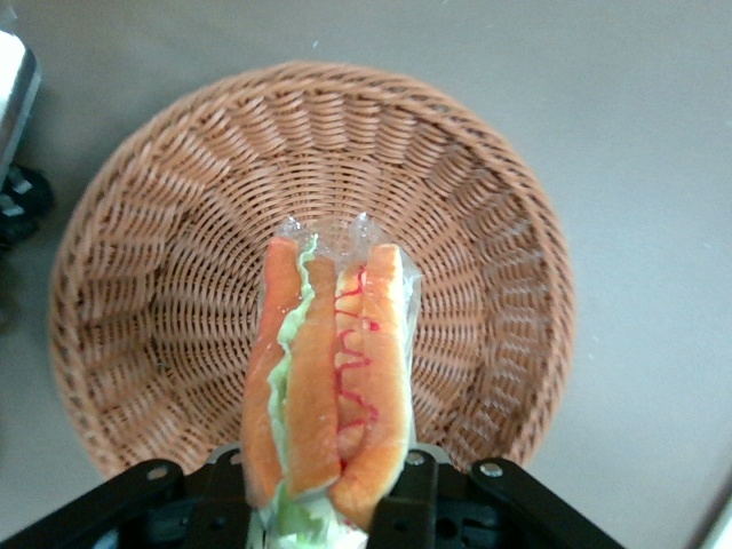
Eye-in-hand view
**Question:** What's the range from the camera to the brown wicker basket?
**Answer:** About 10.9 inches.

